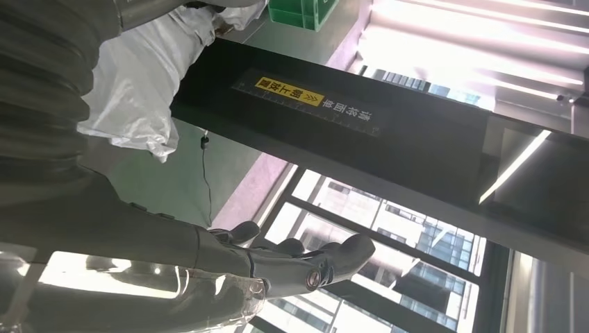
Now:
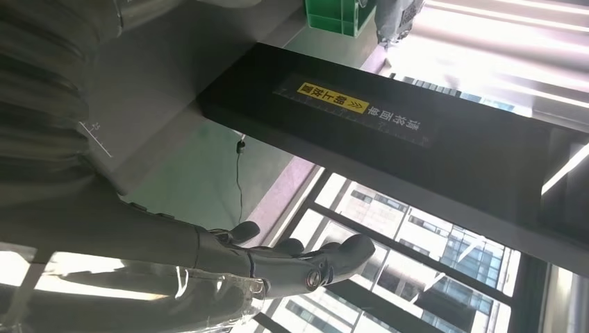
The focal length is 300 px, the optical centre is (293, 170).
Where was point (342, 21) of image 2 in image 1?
[302, 15]
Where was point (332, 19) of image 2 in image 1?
[293, 14]
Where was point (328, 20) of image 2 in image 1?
[289, 14]
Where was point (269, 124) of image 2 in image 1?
[227, 119]
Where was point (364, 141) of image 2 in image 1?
[319, 133]
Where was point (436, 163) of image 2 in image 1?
[386, 151]
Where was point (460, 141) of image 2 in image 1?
[408, 130]
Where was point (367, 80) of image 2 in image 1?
[322, 74]
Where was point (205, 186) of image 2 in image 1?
[171, 183]
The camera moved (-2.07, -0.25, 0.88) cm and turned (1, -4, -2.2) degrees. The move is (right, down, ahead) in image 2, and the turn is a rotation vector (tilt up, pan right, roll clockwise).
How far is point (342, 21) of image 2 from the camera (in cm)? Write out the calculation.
In image 1: (302, 15)
Lens distortion: small
Without the rotation = (302, 15) rotated by (-1, 4, 2.2) degrees = (329, 22)
Parallax in x = 329 - 342 = -13 px
Pixels from centre = 329 - 293 = 36 px
Depth = (focal length * move right - pixels from centre * move ahead) / parallax = (300 * (-2.07) - 36 * 0.88) / (-13) = (-621 - 31.68) / (-13) = -652.68 / (-13) = 50.2 cm
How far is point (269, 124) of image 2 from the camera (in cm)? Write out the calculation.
In image 1: (227, 119)
Lens distortion: small
Without the rotation = (227, 119) rotated by (-1, 4, 2.2) degrees = (251, 123)
Parallax in x = 251 - 269 = -18 px
Pixels from centre = 251 - 293 = -42 px
Depth = (focal length * move right - pixels from centre * move ahead) / parallax = (300 * (-2.07) - (-42) * 0.88) / (-18) = (-621 - (-36.96)) / (-18) = -584.04 / (-18) = 32.4 cm
